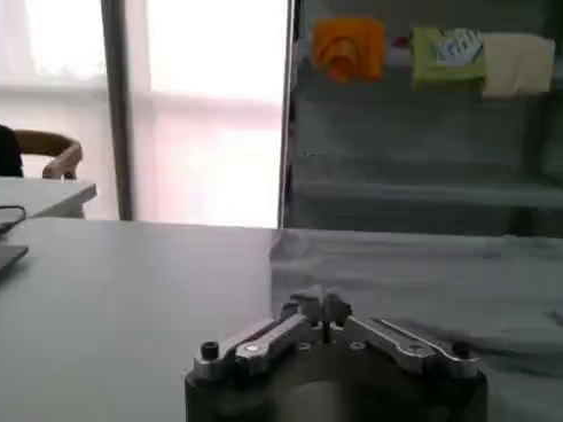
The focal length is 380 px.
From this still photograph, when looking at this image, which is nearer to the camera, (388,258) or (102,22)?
(388,258)

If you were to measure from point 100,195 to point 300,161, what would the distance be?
3.231 feet

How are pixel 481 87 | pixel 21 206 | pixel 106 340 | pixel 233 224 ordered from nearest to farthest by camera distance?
pixel 106 340 → pixel 21 206 → pixel 481 87 → pixel 233 224

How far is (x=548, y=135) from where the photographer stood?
131.9cm

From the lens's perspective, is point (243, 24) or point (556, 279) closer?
point (556, 279)

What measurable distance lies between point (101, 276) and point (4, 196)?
345mm

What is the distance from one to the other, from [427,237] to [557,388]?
0.285 m

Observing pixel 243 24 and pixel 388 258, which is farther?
pixel 243 24

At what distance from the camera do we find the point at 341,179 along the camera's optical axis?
1106 mm

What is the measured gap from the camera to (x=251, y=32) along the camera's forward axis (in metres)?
1.491

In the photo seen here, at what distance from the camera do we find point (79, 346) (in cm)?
27.7

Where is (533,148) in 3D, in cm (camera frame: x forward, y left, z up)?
(136.8, -94.9, 23.5)

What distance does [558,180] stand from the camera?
127.6 centimetres

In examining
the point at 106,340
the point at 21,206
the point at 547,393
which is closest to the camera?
the point at 547,393

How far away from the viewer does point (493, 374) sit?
26.0cm

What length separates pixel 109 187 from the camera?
1.725 meters

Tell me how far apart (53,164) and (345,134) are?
0.966 metres

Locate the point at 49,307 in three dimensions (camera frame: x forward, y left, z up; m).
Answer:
(0.323, 0.193, -0.081)

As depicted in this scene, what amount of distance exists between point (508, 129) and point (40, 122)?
1.907 m

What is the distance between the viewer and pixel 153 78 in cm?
157.9

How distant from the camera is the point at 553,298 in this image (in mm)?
367

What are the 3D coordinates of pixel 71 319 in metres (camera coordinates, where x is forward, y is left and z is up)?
(0.308, 0.167, -0.087)

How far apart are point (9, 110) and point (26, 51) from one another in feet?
0.859
